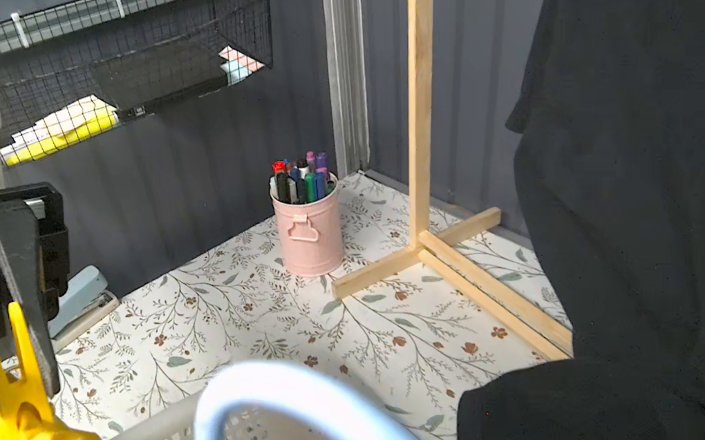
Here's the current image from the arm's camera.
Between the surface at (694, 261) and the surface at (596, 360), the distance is 5.1 inches.
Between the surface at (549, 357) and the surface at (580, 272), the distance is 5.4 inches.
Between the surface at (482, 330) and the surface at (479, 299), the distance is 1.5 inches.
